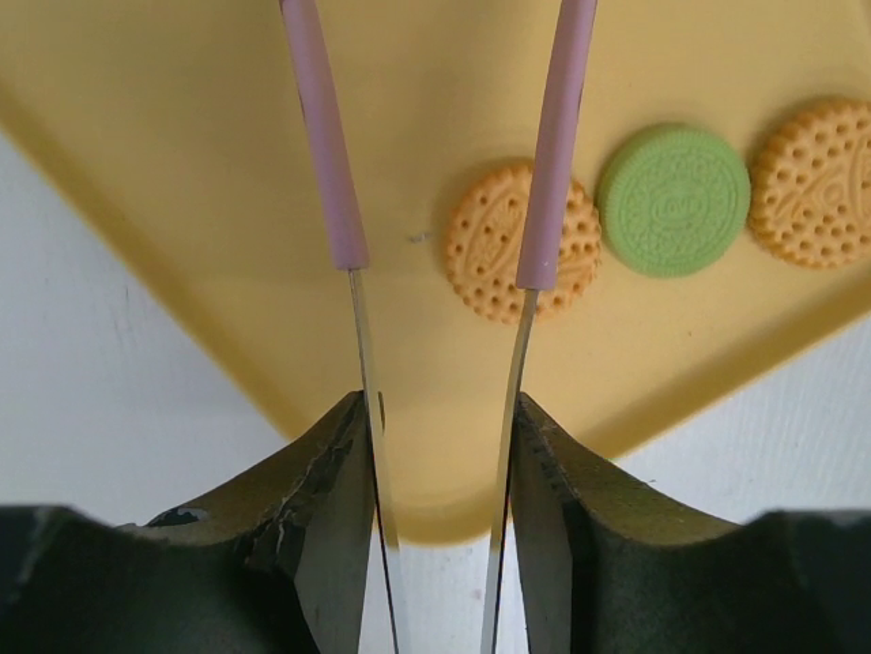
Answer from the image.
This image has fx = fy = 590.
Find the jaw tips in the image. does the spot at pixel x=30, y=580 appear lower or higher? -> lower
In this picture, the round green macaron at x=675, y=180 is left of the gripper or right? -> right
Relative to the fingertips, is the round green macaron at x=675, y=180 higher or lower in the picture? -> higher
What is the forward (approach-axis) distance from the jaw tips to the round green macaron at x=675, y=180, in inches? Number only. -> 2.5
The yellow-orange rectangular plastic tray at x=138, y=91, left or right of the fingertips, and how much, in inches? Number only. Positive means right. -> -3.5
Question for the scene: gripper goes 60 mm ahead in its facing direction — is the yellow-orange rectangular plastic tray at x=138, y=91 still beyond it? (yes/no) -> yes
